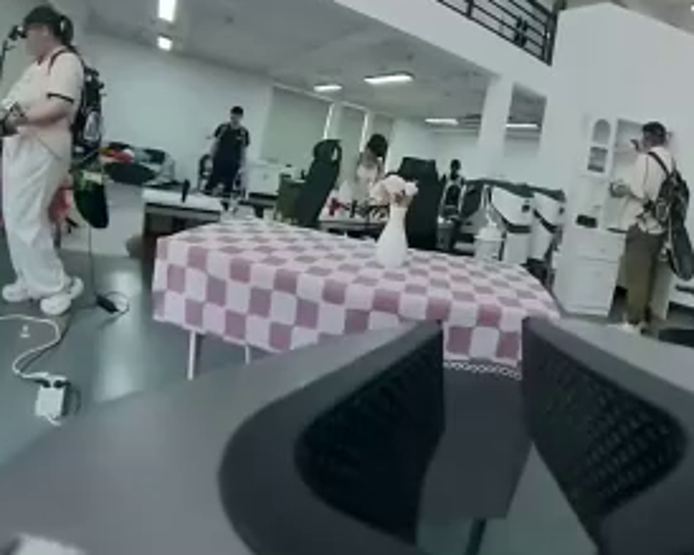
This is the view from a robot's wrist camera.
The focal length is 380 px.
**Question:** Estimate the camera's range to point (588, 236). In feet, please. Leave out the unit.
**Answer:** 10

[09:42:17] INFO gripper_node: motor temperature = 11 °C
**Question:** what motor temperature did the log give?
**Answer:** the log gave a motor temperature of 11 °C.

**Question:** If you stretched a string from point (188, 277) straight to point (490, 112), how long would it be in feet? Leave out the unit.
**Answer:** 13

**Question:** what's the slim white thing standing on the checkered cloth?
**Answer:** it's a white vase with pale flowers in it.

**Question:** what's the gap in depth from the table @ (353, 285) to point (490, 112)
In feet, please. Leave out the unit.
**Answer:** 9

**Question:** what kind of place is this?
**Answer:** it looks like a big indoor workspace or lab with white walls and a grey floor.

**Question:** Say the depth of point (411, 19). In feet, please. Leave out the unit.
**Answer:** 10

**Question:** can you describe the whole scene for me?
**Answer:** it's a bright, open indoor room with a table covered in a pink and white checkered cloth in the middle. a few people are standing around the room, some of them wearing backpacks, and there are desks, chairs and shelves behind. dark gripper parts fill the bottom of the view.

